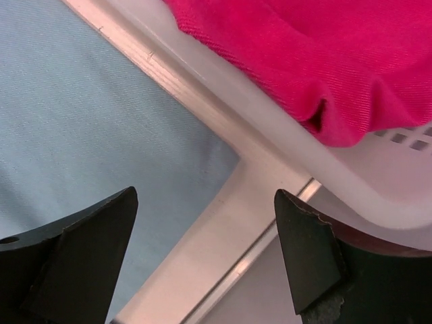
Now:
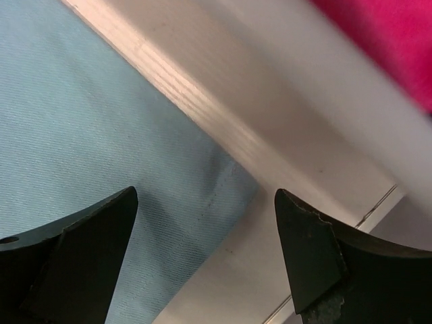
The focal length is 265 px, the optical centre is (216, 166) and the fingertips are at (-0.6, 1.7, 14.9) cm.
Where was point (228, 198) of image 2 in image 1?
[218, 167]
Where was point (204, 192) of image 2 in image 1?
[200, 163]
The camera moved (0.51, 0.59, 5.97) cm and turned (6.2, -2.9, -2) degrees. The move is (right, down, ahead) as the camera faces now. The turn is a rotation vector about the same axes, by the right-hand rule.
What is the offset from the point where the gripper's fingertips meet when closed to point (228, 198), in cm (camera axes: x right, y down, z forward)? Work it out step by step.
Same point in image 1: (218, 167)
Lens distortion: small
Without the rotation = (218, 167) rotated by (-6.2, 2.9, 2) degrees = (231, 196)
Disparity in x = 231 − 228 = 3 px, too small to triangulate
Estimated depth ≈ 15.8 cm
Right of the camera = (x − centre x) × depth / focal length = (228 − 216) × 15.8 / 265 = 0.7 cm
Down from the camera = (y − centre y) × depth / focal length = (198 − 166) × 15.8 / 265 = 1.9 cm
Offset = (right, down, depth) − fingertips = (0.7, 1.9, 15.8) − (-0.6, 1.7, 14.9) = (1.3, 0.2, 0.9) cm
Would closing now pinch that exact spot? yes
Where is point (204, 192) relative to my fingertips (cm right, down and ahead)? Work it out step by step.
Same point in image 1: (200, 163)
Lens distortion: small
Without the rotation = (200, 163) rotated by (-6.2, 2.9, 2) degrees = (213, 191)
Disparity in x = 213 − 204 = 9 px, too small to triangulate
Estimated depth ≈ 15.7 cm
Right of the camera = (x − centre x) × depth / focal length = (204 − 216) × 15.7 / 265 = -0.7 cm
Down from the camera = (y − centre y) × depth / focal length = (192 − 166) × 15.7 / 265 = 1.5 cm
Offset = (right, down, depth) − fingertips = (-0.7, 1.5, 15.7) − (-0.6, 1.7, 14.9) = (-0.1, -0.2, 0.8) cm
Would closing now pinch that exact spot? maybe
